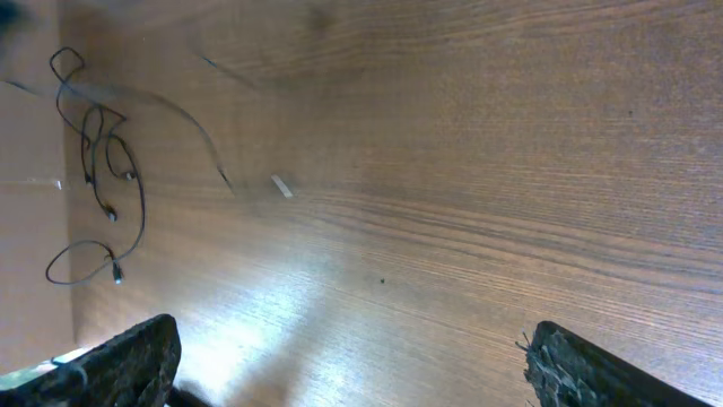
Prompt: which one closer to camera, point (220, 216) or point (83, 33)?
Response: point (220, 216)

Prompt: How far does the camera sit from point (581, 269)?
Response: 26.4 centimetres

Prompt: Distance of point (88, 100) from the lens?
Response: 72.9 centimetres

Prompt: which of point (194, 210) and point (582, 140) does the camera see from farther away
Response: point (194, 210)

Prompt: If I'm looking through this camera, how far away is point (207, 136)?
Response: 51.1 centimetres

